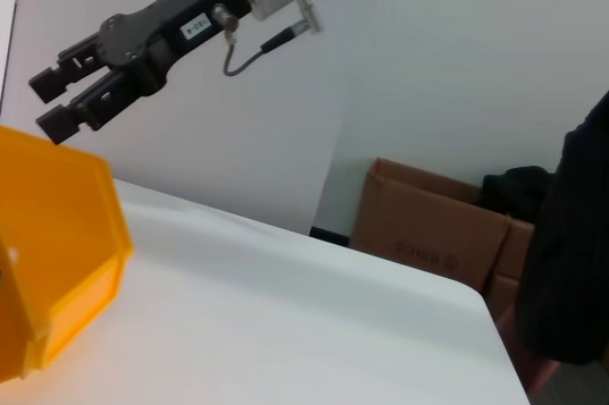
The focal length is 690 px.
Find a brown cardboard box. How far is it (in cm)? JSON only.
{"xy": [419, 220], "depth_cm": 269.2}
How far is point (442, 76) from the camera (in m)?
2.981
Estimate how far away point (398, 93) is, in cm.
302.6
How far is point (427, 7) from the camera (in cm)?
290.6
